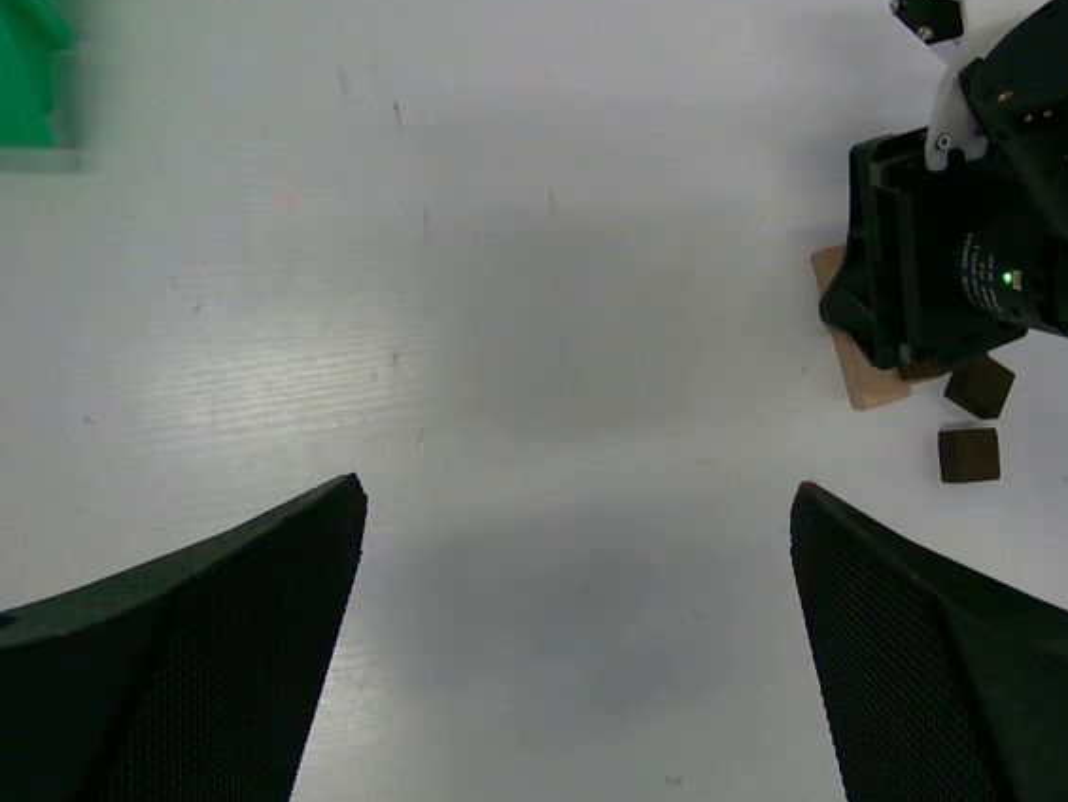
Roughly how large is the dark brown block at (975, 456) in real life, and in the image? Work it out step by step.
Real size ≈ 3.3 cm
Edges: (940, 456), (999, 456)
Size in pixels = 999 - 940 = 59 px
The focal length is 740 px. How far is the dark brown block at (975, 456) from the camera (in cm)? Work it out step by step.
Distance from the camera = focal length * real size / size in pixels = 740 * 3.3 / 59 = 41.4 cm
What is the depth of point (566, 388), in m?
0.373
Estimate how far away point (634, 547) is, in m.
0.376
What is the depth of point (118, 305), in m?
0.327
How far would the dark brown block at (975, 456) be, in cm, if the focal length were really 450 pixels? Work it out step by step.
Distance from the camera = focal length * real size / size in pixels = 450 * 3.3 / 59 = 25.2 cm
